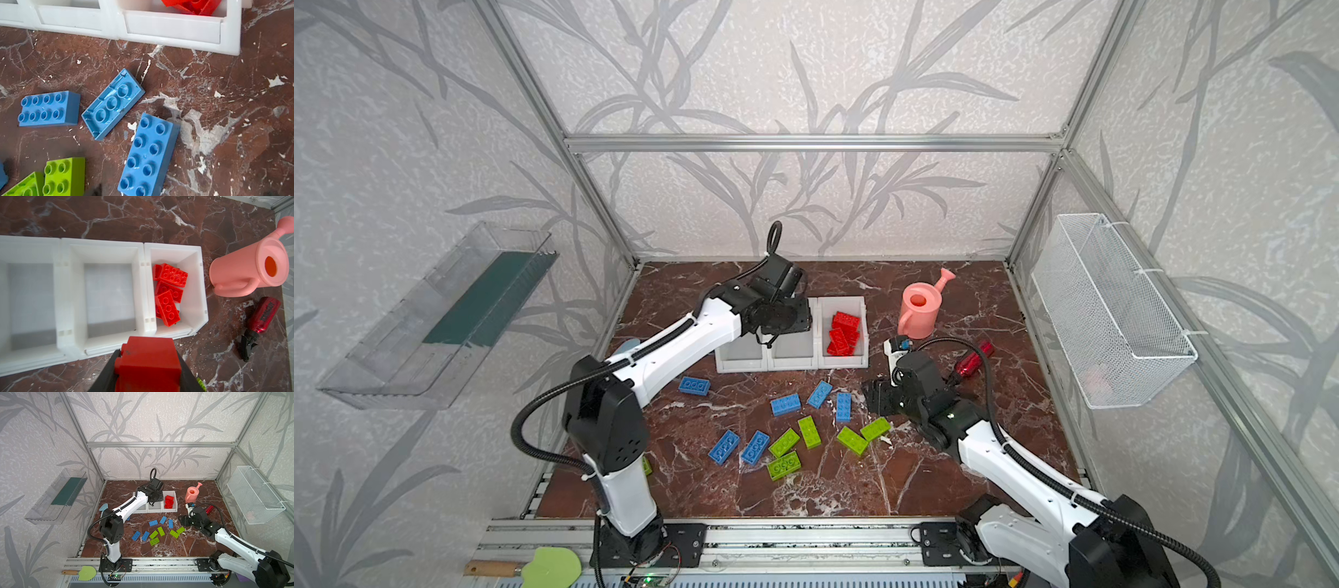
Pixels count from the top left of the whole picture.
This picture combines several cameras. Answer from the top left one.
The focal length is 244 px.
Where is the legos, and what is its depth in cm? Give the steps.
Pixel: (147, 158)
Endpoints: (128, 154), (168, 166)
Apparent size = sqrt((168 - 128)**2 + (166 - 154)**2) = 42 px
Physical size ~ 3.5 cm
Depth = focal length * physical size / apparent size = 244 * 3.5 / 42 = 20.3 cm
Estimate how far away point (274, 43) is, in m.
0.22
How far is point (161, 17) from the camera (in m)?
0.21
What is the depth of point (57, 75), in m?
0.30
